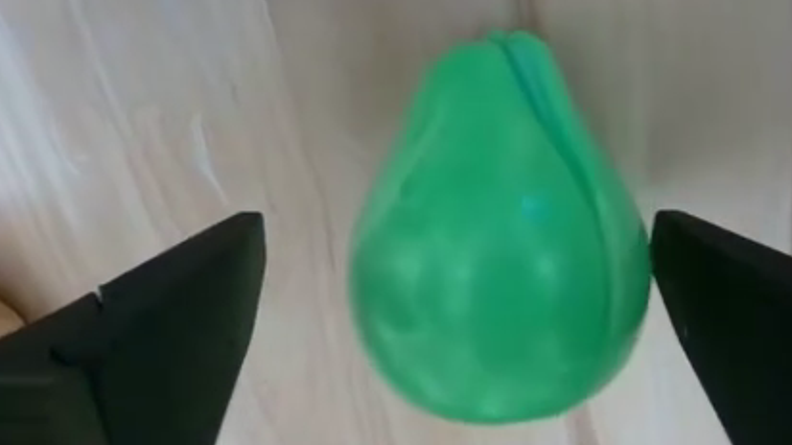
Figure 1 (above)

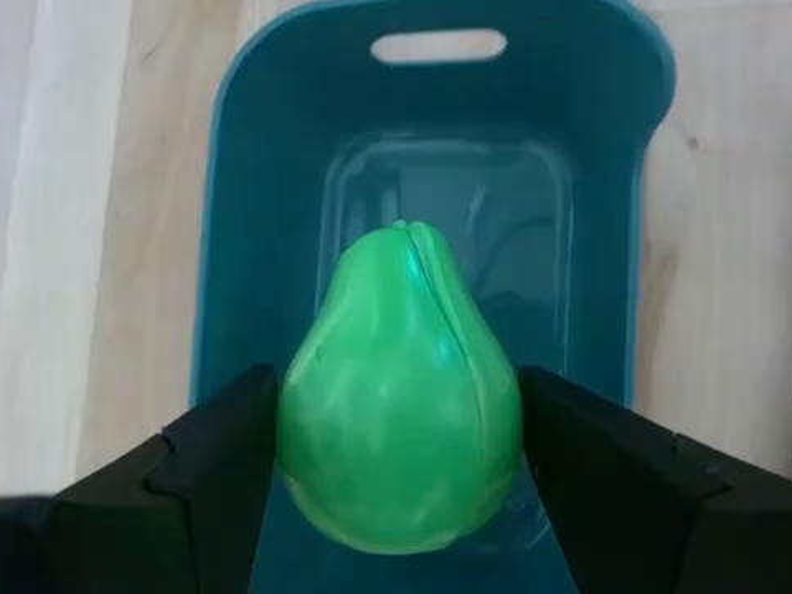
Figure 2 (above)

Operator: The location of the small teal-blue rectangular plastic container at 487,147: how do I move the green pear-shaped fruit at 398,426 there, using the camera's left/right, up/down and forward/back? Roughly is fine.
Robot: 3 cm to the right, 7 cm up, 7 cm forward
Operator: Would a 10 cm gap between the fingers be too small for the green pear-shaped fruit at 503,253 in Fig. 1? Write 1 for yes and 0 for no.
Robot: 0
